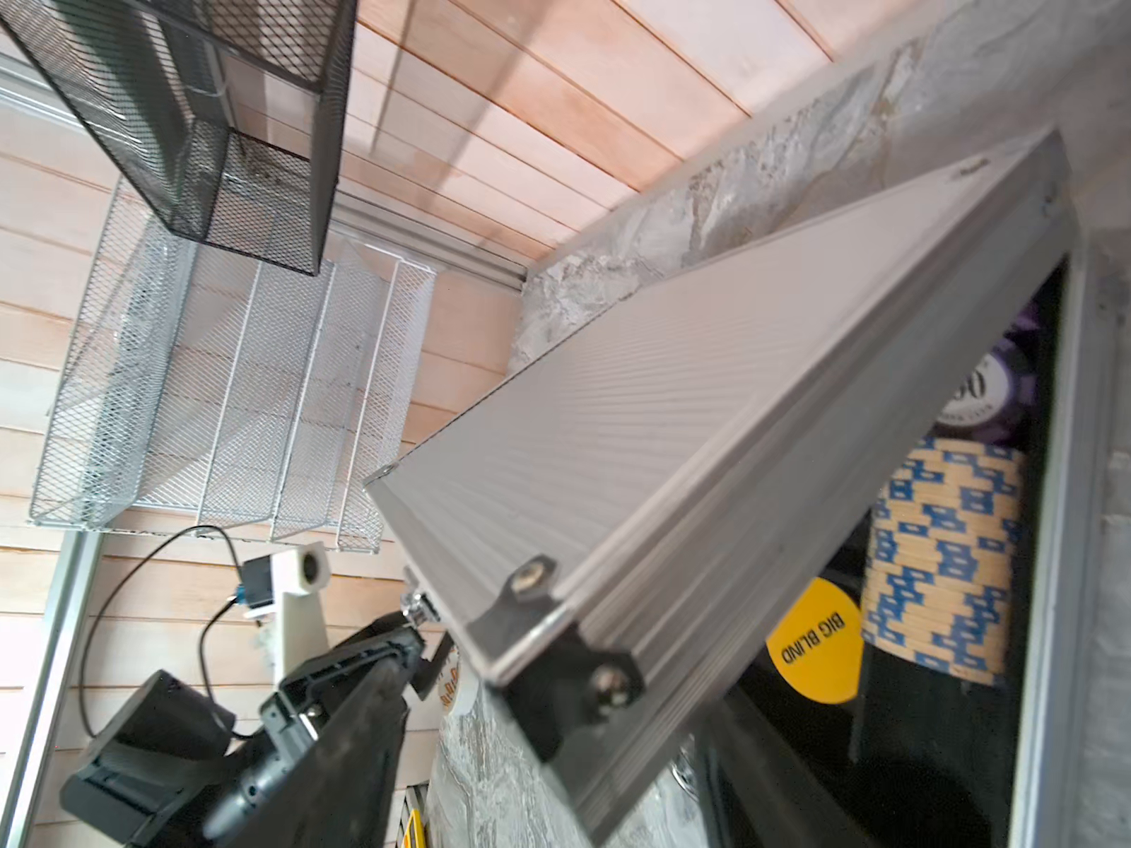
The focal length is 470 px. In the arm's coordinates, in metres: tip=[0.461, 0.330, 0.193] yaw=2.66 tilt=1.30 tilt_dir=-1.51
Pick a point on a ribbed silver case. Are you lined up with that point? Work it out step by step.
Ribbed silver case: pixel (681, 457)
Spot straight below the gripper: (979, 696)
Gap right in the image: about 0.038 m (measured in the arm's xy plane; from this camera angle, the point appears left of the landing spot)
Gap up in the image: about 0.033 m
Image right, in the arm's axes = (cos(yaw), sin(yaw)) = (cos(2.66), sin(2.66)) = (-0.886, 0.463)
Image up, in the arm's axes = (-sin(yaw), cos(yaw)) = (-0.463, -0.886)
Move = gap right * image right + gap up * image up = 0.038 * (-0.886, 0.463) + 0.033 * (-0.463, -0.886) = (-0.049, -0.012) m
New position = tip + move = (0.461, 0.330) + (-0.049, -0.012) = (0.412, 0.318) m
Distance to move = sqrt((-0.049)^2 + (-0.012)^2) = 0.050 m
Lined up (within 0.02 m)? 0.050 >= 0.02, so no
